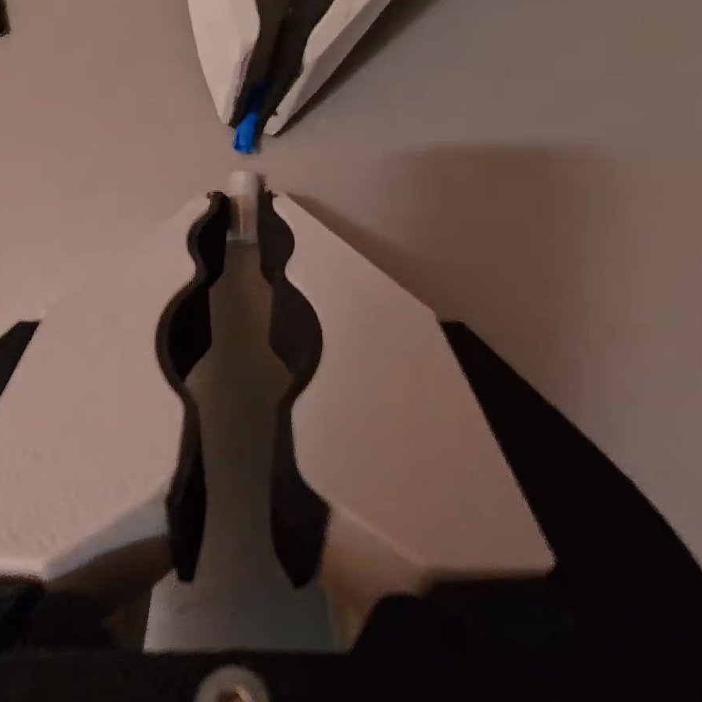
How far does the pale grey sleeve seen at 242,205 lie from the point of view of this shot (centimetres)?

Approximately 14.7 centimetres.

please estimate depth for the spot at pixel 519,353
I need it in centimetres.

That's 16.0 centimetres.

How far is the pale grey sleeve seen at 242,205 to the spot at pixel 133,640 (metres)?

Roughly 0.093 metres in a straight line.

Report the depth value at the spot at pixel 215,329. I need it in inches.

The camera is 5.8 inches from the spot at pixel 215,329.

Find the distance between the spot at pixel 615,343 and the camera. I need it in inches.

The camera is 6.4 inches from the spot at pixel 615,343.

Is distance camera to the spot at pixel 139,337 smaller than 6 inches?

Yes

